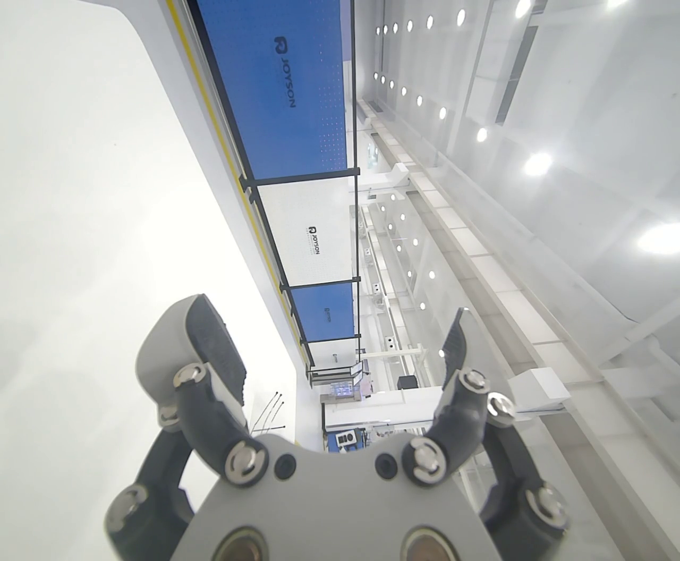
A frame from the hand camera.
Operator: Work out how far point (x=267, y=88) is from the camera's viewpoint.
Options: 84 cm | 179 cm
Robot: 179 cm
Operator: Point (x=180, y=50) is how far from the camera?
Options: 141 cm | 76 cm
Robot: 141 cm
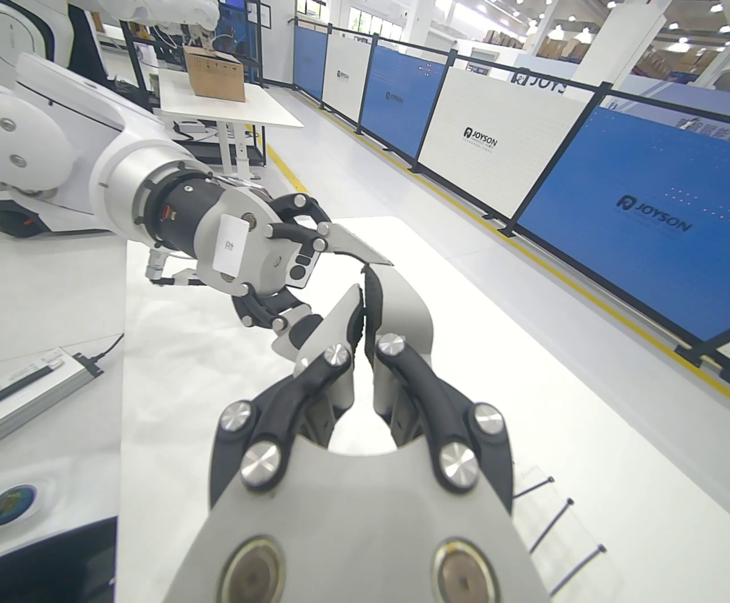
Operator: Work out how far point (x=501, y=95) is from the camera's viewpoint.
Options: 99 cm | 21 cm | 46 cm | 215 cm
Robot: 215 cm
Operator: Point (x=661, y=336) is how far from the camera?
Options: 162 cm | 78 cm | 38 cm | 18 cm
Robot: 162 cm
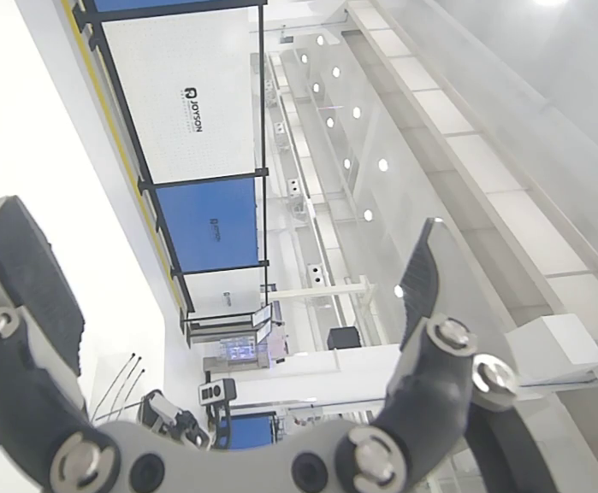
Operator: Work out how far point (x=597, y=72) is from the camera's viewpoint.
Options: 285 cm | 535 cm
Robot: 285 cm
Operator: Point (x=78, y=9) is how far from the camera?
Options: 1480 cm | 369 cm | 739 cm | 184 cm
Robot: 184 cm
